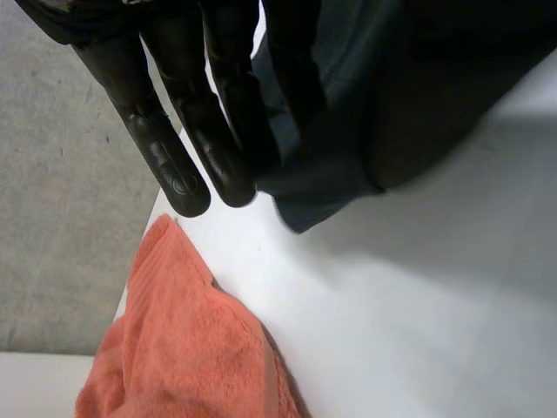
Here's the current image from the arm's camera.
What's the camera depth reading for the surface at (x=134, y=253)?
(1) 110.7 centimetres
(2) 58.8 centimetres
Answer: 2
From the camera, how far is the surface at (x=95, y=100)?
(1) 13.7 centimetres
(2) 50.9 centimetres
(3) 26.4 centimetres
Answer: 2
Is the surface at (x=35, y=326) out past 36 centimetres from the camera?
(1) No
(2) Yes
Answer: 2
